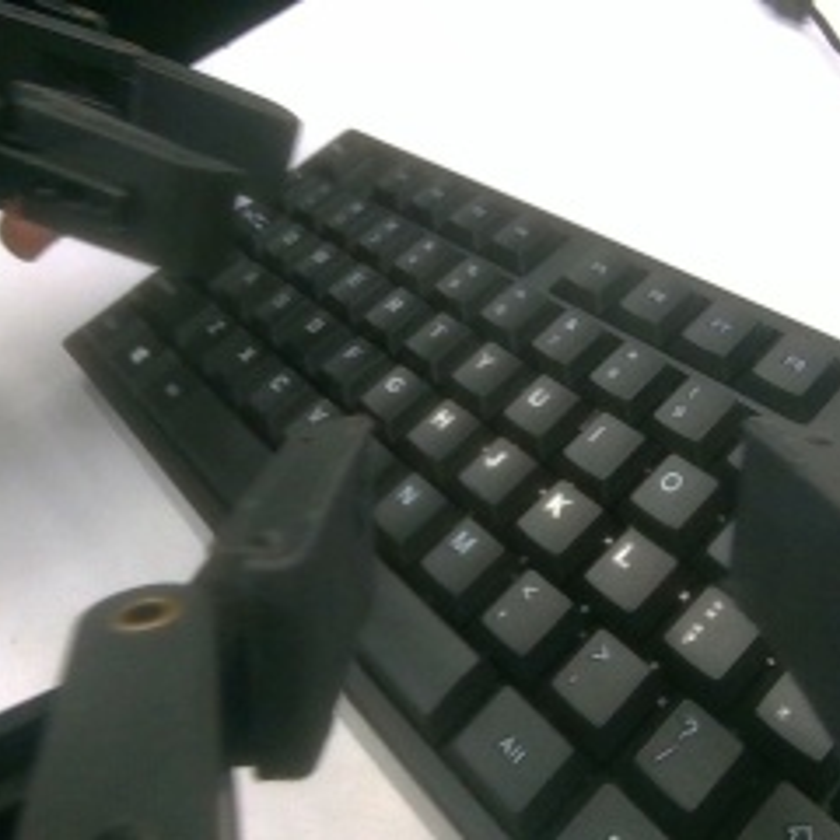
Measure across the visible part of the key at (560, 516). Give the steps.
True span ≈ 1.4 cm
Edges: (536, 541), (583, 494)
Span in pixels = √((583 − 536)² + (541 − 494)²) = 66 px
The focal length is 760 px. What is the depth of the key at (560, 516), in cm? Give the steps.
Depth = focal length × true span ÷ span in pixels = 760 × 1.4 ÷ 66 = 16.1 cm
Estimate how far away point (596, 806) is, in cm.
12.2
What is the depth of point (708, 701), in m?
0.131
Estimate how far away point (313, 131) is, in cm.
32.8
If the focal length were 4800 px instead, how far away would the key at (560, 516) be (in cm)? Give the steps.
Depth = focal length × true span ÷ span in pixels = 4800 × 1.4 ÷ 66 = 101.8 cm
